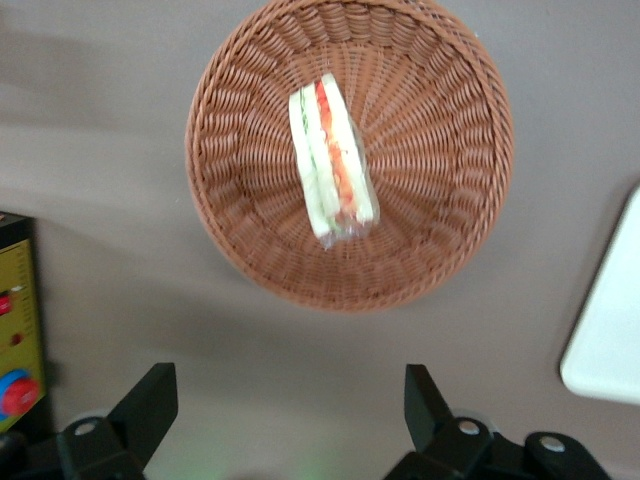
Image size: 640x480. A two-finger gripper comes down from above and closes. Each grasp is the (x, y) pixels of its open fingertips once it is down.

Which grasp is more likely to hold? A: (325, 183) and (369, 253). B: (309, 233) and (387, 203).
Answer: B

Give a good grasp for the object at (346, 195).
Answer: [[291, 196], [379, 166]]

